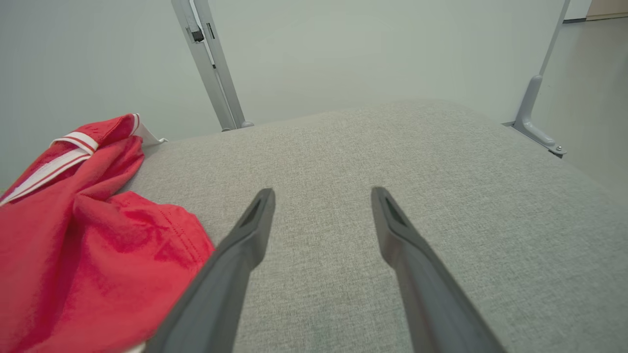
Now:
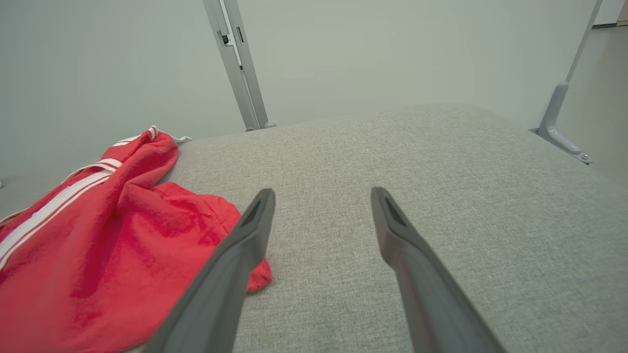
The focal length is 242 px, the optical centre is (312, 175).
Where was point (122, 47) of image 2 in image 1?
[84, 46]
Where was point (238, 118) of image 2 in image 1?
[213, 118]
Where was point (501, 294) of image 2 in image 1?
[473, 301]
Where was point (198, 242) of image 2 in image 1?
[154, 257]
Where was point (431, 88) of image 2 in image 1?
[409, 83]
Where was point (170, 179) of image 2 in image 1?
[131, 188]
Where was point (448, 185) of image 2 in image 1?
[421, 185]
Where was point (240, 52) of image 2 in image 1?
[212, 49]
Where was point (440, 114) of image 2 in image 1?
[415, 110]
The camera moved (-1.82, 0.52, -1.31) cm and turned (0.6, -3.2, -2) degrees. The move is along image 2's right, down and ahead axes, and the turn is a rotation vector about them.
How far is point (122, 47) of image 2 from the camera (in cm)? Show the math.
Same point in image 1: (84, 46)
Lens distortion: too large to triangulate
Estimated depth ≈ 58.6 cm
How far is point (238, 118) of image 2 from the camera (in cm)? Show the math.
Same point in image 1: (213, 118)
Lens distortion: small
Without the rotation = (213, 118) rotated by (-0.6, 3.2, 2) degrees = (231, 119)
Disparity in x = 231 − 238 = -7 px, too small to triangulate
Estimated depth ≈ 72.3 cm
